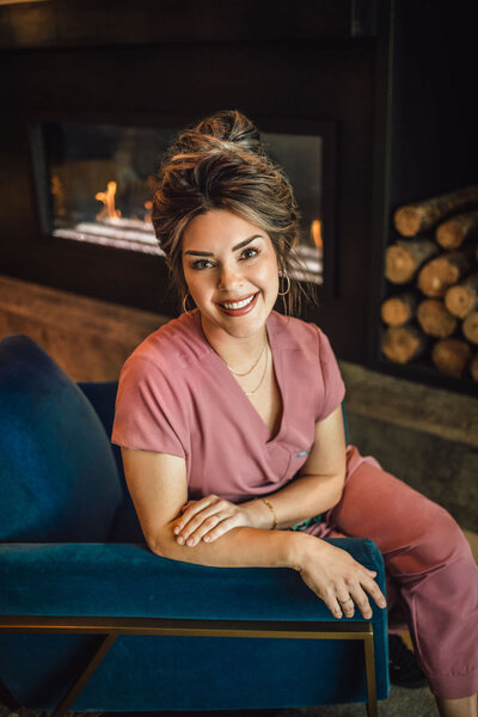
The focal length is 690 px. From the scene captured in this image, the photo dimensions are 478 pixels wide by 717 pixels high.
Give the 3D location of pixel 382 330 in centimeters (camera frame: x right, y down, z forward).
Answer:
(45, -9, 217)

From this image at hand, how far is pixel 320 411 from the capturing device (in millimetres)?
1265

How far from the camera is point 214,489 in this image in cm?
120

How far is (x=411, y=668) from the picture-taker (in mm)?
1445

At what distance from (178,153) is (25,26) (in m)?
1.83

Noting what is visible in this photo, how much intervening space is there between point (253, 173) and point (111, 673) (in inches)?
32.7

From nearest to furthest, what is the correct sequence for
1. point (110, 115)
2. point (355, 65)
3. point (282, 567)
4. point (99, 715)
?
1. point (282, 567)
2. point (99, 715)
3. point (355, 65)
4. point (110, 115)

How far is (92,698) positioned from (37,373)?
0.58 m

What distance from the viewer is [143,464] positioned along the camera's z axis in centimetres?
107

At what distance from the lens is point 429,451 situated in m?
1.95

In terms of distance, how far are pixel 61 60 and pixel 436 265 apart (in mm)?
1714

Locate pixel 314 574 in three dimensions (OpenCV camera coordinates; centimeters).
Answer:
(11, 30, 97)

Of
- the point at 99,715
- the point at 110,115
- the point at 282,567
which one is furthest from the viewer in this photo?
the point at 110,115

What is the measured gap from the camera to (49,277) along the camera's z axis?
327 centimetres

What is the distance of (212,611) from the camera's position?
1.01 meters

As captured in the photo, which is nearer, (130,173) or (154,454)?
(154,454)

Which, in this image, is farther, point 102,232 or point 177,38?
point 102,232

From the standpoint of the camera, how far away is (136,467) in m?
1.08

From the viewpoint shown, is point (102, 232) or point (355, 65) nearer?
point (355, 65)

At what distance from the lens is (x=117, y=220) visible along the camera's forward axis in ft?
9.95

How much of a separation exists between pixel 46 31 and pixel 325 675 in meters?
2.29

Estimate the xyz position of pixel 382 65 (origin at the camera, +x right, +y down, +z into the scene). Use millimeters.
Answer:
(380, -775, 1835)

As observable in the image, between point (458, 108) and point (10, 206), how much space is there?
6.96 feet
